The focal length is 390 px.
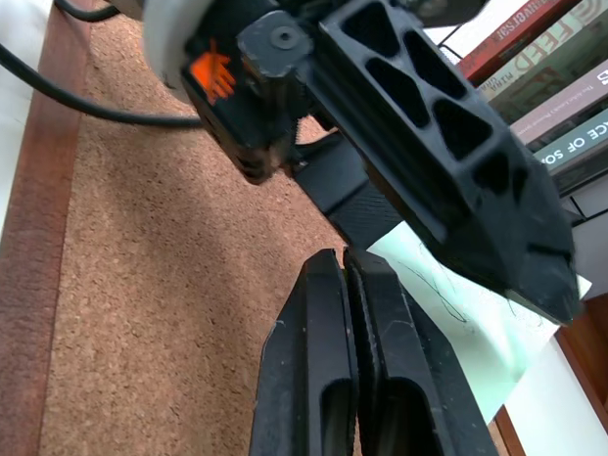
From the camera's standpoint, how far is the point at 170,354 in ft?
0.462

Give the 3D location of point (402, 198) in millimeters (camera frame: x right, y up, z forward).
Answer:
(22, 7, 86)

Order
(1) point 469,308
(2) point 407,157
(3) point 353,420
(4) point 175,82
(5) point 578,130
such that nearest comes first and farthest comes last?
(3) point 353,420
(2) point 407,157
(1) point 469,308
(4) point 175,82
(5) point 578,130

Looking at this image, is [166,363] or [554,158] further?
[554,158]

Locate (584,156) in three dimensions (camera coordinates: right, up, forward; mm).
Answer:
(352, 90, 477)

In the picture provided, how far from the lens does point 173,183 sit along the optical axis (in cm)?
18.4

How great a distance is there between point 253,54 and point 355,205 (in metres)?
0.059

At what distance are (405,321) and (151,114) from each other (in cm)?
17.4

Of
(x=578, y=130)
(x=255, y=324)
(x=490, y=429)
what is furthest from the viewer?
(x=578, y=130)

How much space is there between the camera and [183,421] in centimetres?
13.2

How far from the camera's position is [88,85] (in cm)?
18.2

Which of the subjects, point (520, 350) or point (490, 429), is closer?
point (520, 350)

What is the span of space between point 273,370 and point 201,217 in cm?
13.4

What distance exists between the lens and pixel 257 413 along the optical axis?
0.180 feet

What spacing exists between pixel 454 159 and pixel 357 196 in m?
0.051

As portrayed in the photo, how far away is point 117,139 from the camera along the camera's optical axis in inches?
6.93

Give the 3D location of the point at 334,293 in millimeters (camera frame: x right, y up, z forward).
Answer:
(6, -12, 74)

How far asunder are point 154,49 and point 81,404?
0.111m

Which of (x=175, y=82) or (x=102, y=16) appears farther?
(x=102, y=16)

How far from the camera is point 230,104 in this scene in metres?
0.101

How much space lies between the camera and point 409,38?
0.278ft

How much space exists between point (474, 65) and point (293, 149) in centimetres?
58.1

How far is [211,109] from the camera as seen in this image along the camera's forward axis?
0.341 feet
